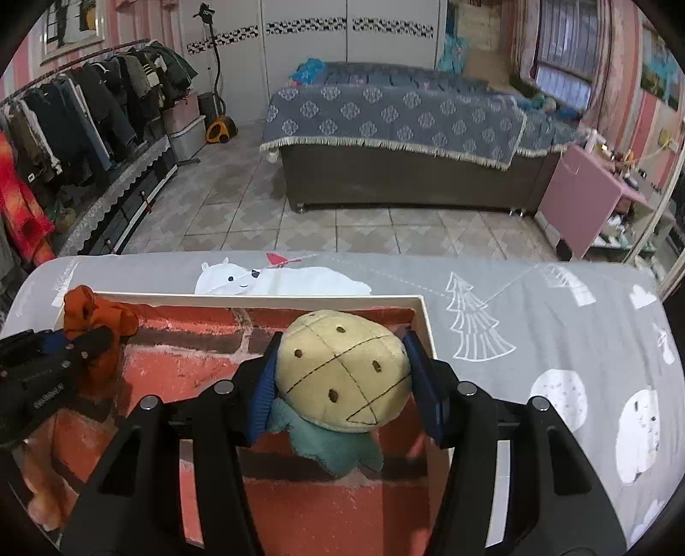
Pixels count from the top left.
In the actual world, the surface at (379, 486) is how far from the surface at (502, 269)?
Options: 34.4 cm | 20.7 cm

20.7 cm

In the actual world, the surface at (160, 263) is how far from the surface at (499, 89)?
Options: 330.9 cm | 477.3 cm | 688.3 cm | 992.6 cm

330.9 cm

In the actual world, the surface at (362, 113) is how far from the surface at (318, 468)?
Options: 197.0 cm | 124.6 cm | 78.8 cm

124.6 cm

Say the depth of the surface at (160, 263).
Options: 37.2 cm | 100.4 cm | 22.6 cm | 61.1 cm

22.6 cm

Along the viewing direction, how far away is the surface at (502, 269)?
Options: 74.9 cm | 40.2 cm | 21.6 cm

21.6 cm

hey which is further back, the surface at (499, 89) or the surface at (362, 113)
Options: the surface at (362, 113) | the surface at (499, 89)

the surface at (499, 89)

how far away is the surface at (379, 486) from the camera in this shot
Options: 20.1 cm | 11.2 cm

11.2 cm

